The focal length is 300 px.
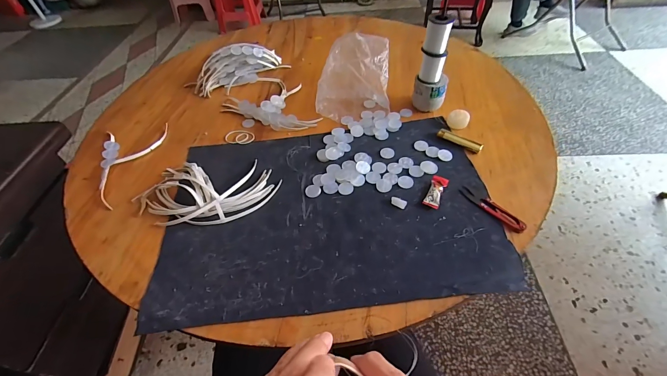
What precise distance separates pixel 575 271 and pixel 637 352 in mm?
273

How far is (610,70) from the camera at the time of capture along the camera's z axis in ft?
5.821

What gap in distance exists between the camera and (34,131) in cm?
61.9

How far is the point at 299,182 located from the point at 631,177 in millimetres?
1555

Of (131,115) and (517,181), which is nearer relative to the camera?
(517,181)

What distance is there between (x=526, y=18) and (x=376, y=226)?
7.703 ft

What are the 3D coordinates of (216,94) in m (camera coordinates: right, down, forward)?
(-0.274, -0.220, 0.717)

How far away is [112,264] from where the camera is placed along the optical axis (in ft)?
1.445

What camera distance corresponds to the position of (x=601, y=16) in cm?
199.2

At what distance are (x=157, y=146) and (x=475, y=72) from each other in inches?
28.18

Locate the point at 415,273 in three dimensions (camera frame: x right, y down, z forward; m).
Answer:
(0.109, 0.113, 0.406)

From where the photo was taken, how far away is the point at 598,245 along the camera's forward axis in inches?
45.43

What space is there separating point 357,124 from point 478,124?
238 millimetres

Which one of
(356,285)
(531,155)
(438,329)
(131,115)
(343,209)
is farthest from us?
(438,329)

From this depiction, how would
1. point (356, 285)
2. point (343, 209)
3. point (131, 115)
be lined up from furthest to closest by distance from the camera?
point (131, 115)
point (343, 209)
point (356, 285)

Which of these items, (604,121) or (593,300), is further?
(604,121)

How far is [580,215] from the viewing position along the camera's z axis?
123.8cm

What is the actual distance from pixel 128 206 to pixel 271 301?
30.6cm

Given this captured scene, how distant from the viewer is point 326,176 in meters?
0.525

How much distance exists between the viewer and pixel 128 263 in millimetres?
441

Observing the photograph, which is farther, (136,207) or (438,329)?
(438,329)

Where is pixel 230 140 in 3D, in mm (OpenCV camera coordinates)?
(-207, -96, 614)

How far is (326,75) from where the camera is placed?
64.3cm
